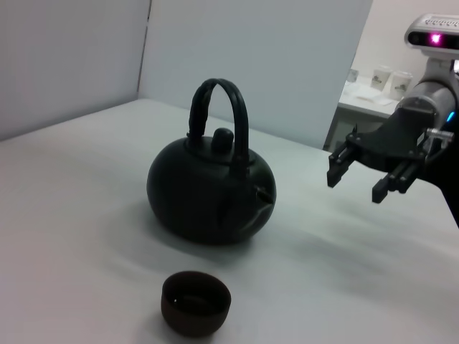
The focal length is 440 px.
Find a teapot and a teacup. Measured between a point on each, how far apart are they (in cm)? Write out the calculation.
Teapot: pixel (211, 189), depth ≈ 39.6 cm
Teacup: pixel (195, 302), depth ≈ 35.1 cm
Offset across the image ≈ 8.9 cm
Depth offset = 39.6 - 35.1 = 4.5 cm
Distance = sqrt(offset across the image^2 + depth offset^2) = sqrt(8.9^2 + 4.5^2) = 10.0 cm
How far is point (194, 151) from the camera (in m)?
0.412
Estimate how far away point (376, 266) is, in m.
0.473
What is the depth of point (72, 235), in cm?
40.4
